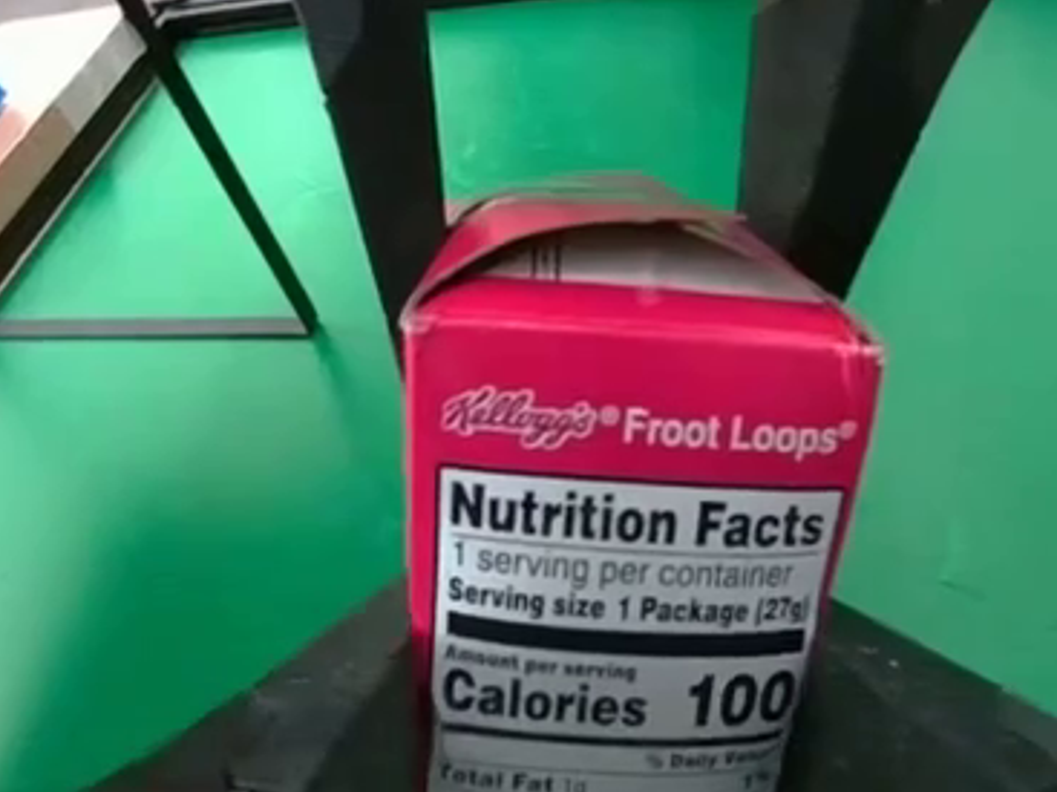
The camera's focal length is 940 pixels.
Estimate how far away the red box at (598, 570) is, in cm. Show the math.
True size ≈ 3.8 cm
Opposite edges: (410, 569), (831, 573)
Apparent size = √((831 - 410)² + (573 - 569)²) = 421 px
Depth = focal length × true size / apparent size = 940 × 3.8 / 421 = 8.5 cm
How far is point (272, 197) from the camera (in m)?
0.47
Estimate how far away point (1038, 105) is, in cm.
38.4
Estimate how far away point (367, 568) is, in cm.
32.2
